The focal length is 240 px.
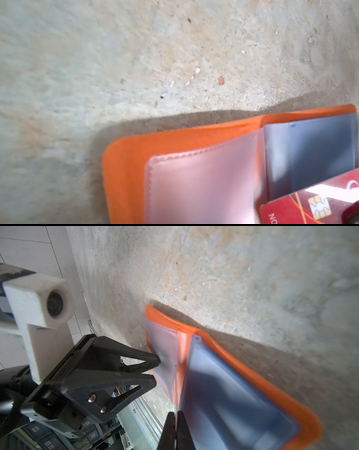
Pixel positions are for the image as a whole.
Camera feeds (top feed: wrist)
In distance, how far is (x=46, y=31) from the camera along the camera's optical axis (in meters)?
0.08

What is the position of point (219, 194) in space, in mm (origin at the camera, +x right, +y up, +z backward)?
(17, -32, -94)

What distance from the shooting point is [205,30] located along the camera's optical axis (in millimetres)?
102

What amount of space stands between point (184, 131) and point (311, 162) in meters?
0.07

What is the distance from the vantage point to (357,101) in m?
0.17

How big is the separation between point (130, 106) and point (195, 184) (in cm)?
3.6

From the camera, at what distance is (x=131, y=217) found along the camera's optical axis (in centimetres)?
7.8

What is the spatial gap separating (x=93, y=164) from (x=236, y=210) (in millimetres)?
60

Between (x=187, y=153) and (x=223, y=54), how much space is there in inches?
1.76

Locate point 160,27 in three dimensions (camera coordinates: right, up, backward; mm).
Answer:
(-5, 27, -93)

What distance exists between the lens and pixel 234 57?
109mm

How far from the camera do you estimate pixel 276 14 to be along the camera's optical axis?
12.5 centimetres

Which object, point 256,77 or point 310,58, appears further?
point 310,58

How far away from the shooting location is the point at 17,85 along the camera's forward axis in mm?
73

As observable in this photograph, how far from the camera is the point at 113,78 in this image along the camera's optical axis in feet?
0.28

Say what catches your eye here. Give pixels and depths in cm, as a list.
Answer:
- table (87,38): 8.2 cm
- open holder (119,191): 7.7 cm

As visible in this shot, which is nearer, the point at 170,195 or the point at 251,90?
the point at 170,195

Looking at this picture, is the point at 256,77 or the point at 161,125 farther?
the point at 256,77
